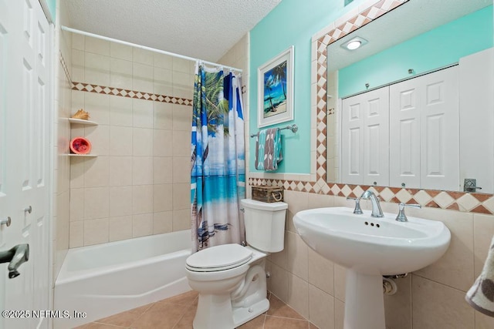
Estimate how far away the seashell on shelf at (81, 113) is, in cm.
205.5
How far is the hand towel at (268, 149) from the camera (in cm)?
179.5
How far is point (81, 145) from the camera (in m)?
2.088
